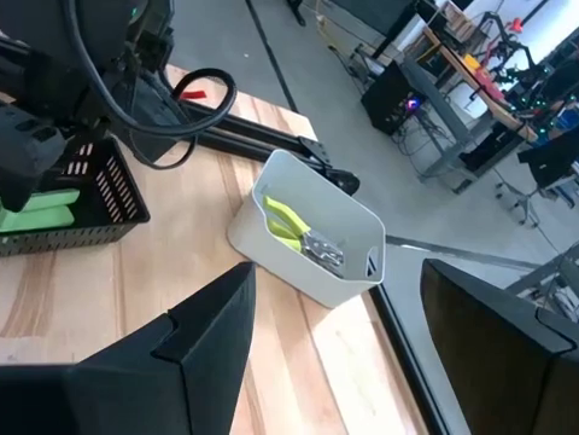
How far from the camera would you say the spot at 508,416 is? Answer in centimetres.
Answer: Roughly 6.8 centimetres
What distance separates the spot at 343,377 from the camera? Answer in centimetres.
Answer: Roughly 45.7 centimetres
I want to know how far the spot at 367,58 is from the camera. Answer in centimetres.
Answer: Roughly 427.6 centimetres
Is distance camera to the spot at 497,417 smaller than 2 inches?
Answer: No
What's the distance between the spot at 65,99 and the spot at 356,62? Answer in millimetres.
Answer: Roughly 4381 millimetres
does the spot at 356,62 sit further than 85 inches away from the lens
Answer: Yes
